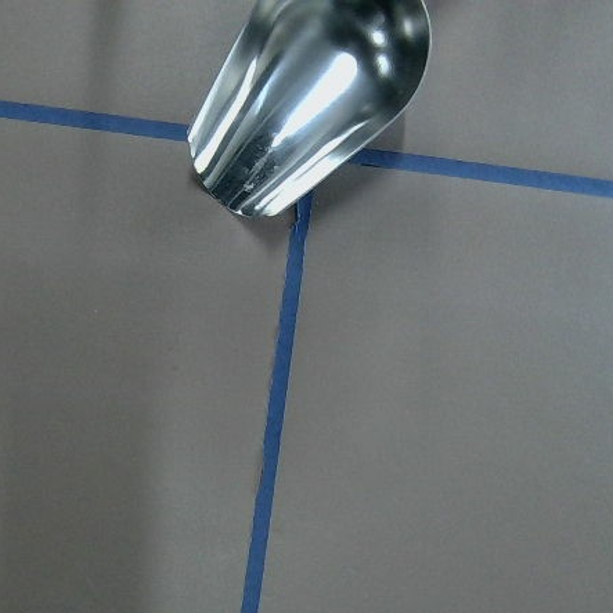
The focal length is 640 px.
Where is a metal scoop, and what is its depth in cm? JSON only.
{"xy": [318, 75], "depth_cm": 35.0}
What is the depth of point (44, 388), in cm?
37.5
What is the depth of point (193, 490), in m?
0.38
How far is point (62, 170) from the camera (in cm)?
37.4
